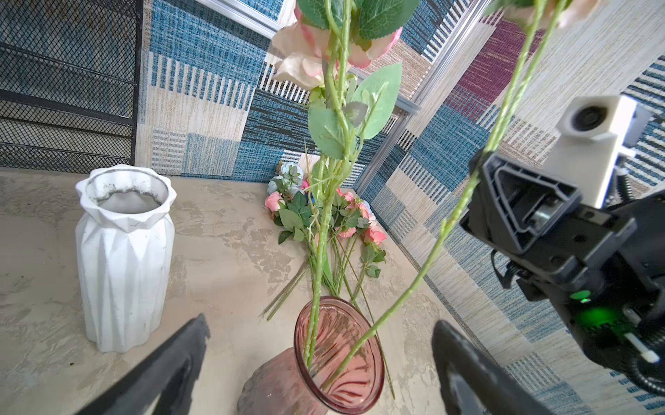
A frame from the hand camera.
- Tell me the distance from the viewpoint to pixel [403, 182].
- roughly 89.9 centimeters
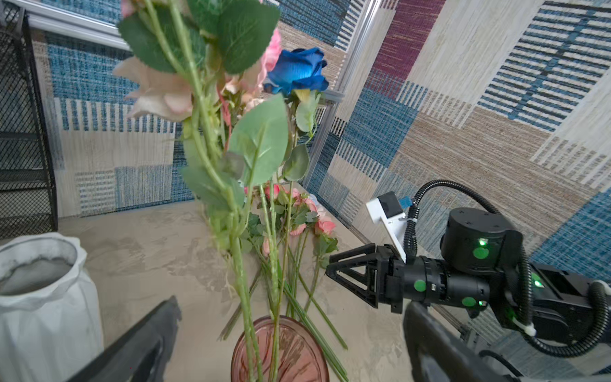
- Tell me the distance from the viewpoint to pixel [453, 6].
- roughly 62.0 centimeters
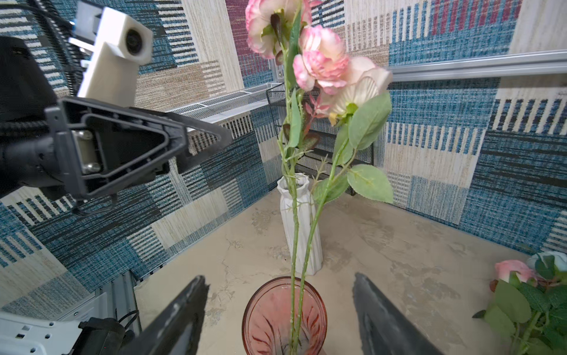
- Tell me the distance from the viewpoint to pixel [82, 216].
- roughly 53.4 centimeters
